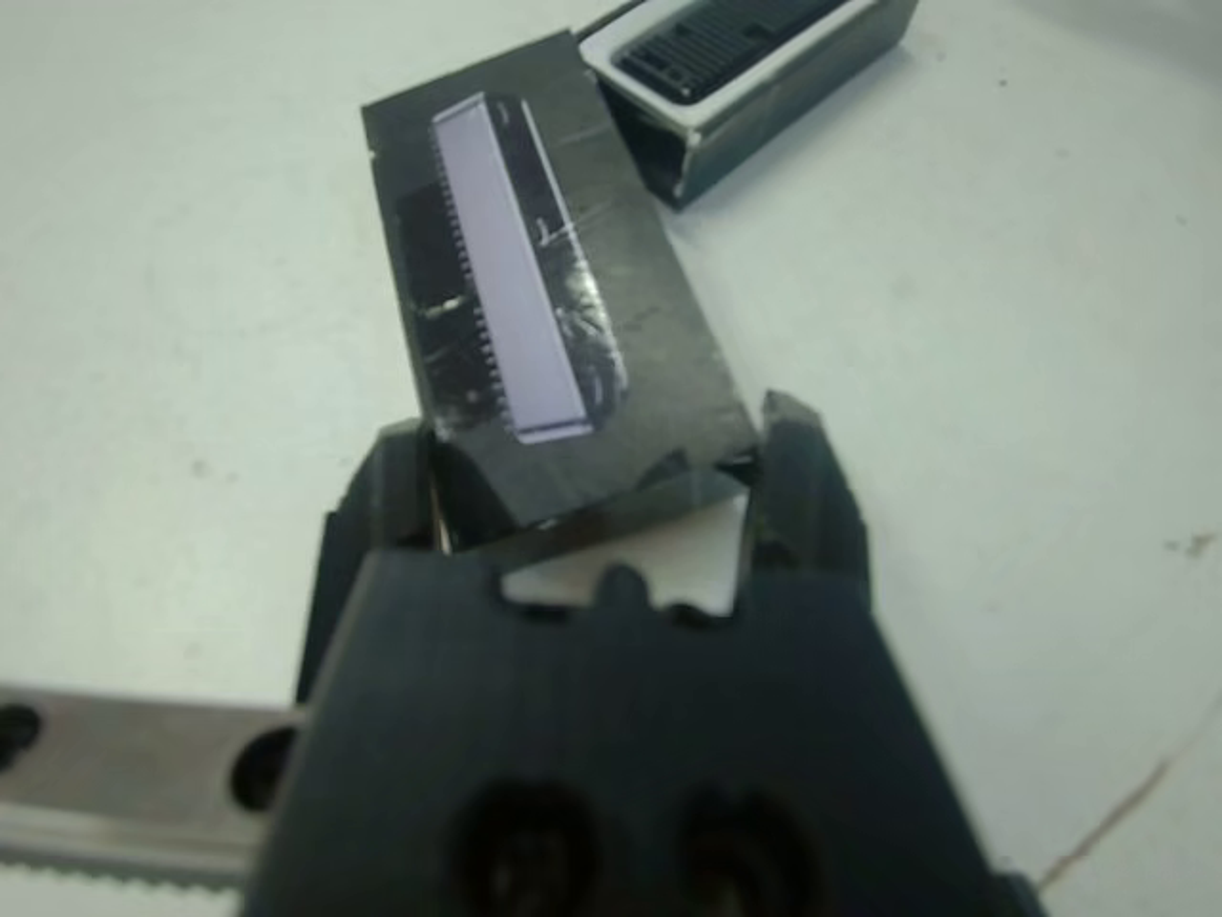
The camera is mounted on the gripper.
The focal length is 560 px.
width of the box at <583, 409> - 53 mm
